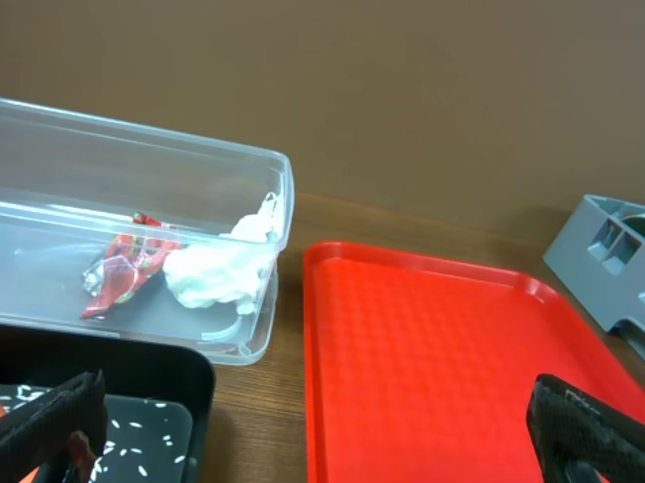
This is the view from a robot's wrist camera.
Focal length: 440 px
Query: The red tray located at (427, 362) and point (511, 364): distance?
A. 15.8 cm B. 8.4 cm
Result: B.
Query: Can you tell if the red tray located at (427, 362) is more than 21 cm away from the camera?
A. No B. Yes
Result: B.
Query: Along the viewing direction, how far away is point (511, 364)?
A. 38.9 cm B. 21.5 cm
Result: A.
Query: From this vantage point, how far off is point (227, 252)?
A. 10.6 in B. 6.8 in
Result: A.
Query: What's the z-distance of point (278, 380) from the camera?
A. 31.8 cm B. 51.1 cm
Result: A.
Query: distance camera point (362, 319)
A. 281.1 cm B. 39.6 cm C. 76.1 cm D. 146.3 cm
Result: B.
